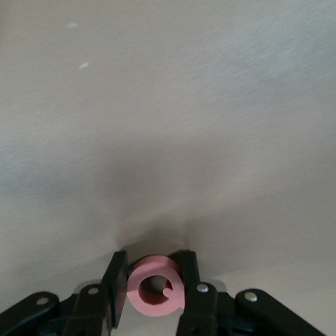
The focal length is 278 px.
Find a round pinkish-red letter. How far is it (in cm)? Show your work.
Pixel: (136, 289)
Opposite edges: (144, 258), (164, 315)
Size in pixels = sqrt((164 - 144)**2 + (315 - 258)**2) = 60 px
Real size ~ 3.4 cm
Depth = focal length * real size / size in pixels = 278 * 3.4 / 60 = 15.8 cm
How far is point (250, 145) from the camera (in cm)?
15.0
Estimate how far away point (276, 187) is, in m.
0.154
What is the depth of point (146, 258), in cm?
15.8
